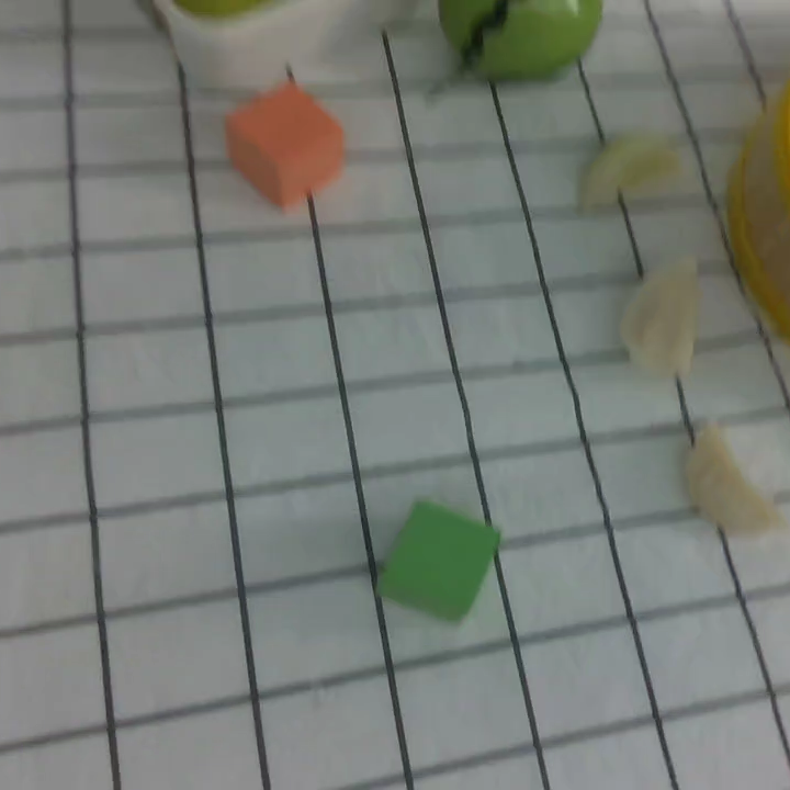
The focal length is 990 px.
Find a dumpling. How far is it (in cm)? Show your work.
Location: (726, 500)
Opposite edges: (693, 447), (754, 533)
Size in the image = √((754 − 693)² + (533 − 447)²) = 105 px
Physical size ≈ 4.6 cm
Depth = focal length × physical size ÷ size in the image = 990 × 4.6 ÷ 105 = 43.4 cm
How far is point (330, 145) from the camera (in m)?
0.43
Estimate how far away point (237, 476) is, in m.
0.40
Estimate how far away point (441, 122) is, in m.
0.49
